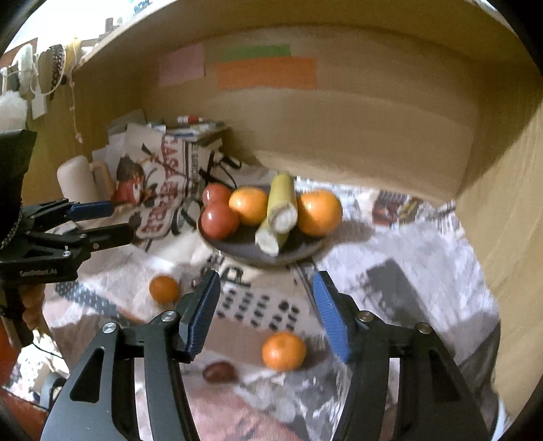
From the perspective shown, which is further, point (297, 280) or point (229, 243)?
point (229, 243)

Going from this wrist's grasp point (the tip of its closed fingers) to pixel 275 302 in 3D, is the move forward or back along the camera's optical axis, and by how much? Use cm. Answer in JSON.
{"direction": "forward", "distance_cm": 8.2}

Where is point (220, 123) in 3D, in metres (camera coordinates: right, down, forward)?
(-0.094, -0.214, 0.399)

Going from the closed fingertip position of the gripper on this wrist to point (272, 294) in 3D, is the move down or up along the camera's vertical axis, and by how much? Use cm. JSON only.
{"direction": "down", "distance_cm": 3.9}

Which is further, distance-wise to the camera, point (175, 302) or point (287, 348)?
point (175, 302)

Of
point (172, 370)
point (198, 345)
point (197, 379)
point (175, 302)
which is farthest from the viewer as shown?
point (175, 302)

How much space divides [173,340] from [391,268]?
268mm

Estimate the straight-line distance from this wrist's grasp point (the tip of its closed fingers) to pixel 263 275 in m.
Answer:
0.12

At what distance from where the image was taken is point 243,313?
7.93 inches

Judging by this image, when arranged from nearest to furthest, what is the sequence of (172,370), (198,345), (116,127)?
1. (172,370)
2. (198,345)
3. (116,127)

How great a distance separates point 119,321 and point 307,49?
0.47m

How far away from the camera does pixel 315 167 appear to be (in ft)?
1.28

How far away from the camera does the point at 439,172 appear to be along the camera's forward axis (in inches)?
11.06

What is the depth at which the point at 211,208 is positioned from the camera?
265 millimetres

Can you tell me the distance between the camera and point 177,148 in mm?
337

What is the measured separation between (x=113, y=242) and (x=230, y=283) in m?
0.14

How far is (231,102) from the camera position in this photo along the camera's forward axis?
372 mm

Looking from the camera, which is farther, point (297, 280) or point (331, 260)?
point (331, 260)

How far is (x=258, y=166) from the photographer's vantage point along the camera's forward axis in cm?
40.4

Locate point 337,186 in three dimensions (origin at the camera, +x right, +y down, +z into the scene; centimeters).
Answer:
(14.0, -7.5, 38.9)

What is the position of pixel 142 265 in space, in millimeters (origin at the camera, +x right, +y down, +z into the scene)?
(-168, 56, 251)

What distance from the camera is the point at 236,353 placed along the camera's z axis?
0.541 feet

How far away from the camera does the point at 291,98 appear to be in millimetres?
329

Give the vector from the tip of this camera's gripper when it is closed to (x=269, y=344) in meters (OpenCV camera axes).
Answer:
(0.002, 0.059, 0.019)

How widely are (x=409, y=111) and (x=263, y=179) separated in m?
0.31

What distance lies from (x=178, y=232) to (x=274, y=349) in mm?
235

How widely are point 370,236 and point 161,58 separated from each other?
0.60 metres
